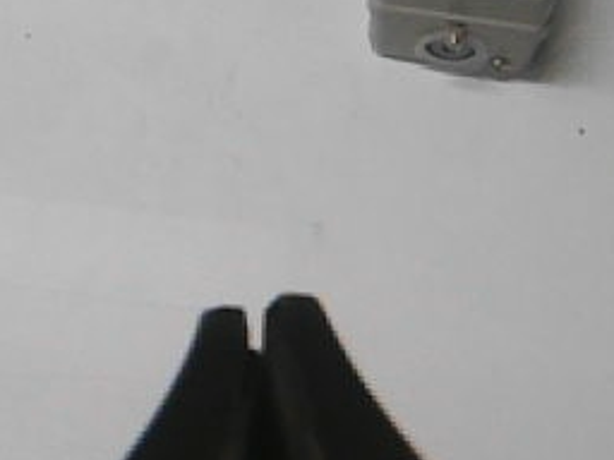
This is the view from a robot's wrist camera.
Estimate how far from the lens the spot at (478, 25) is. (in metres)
0.374 metres.

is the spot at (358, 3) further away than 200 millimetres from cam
Yes.

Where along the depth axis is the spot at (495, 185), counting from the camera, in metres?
0.386 metres.

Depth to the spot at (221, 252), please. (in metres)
0.375 metres.

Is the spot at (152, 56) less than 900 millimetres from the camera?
Yes.

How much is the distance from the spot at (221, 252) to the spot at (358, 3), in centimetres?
10.6 centimetres.

